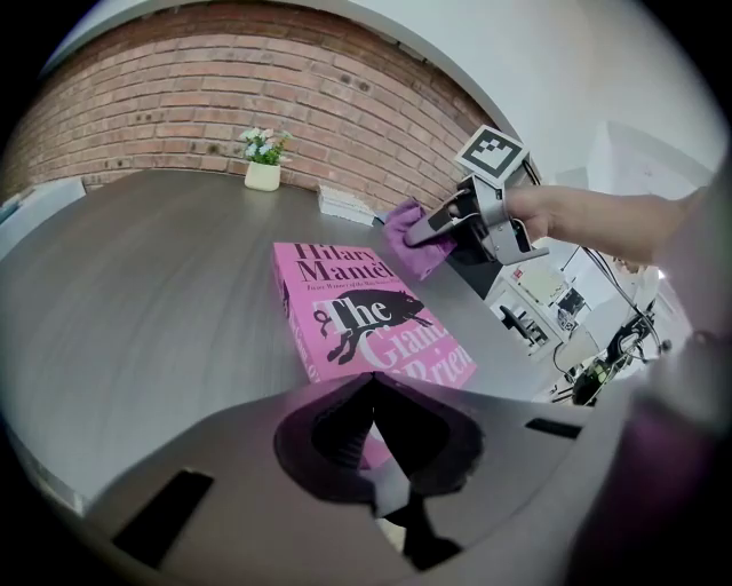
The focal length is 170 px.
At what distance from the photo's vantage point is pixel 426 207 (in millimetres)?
803

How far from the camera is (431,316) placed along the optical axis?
21.3 cm

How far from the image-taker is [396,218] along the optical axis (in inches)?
9.75

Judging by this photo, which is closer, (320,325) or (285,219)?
(320,325)

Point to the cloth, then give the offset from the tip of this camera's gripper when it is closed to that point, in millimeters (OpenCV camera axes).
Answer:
(429, 259), offset (76, -96, 124)

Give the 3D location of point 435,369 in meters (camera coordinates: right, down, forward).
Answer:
(0.061, 0.075, 0.148)

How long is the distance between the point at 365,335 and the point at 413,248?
0.503 ft

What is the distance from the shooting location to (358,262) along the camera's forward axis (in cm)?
24.5

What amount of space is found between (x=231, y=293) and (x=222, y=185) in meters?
0.460

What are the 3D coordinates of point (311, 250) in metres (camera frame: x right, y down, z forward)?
(-0.078, -0.052, 0.221)

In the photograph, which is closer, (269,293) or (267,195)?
(269,293)

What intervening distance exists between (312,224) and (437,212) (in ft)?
0.897

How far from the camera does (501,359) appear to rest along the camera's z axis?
0.256 m

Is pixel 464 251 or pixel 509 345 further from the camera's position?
pixel 509 345

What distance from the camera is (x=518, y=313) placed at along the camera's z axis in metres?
1.494

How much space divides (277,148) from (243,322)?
1.738ft

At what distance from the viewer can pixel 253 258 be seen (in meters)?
0.207

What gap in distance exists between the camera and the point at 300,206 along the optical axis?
429mm
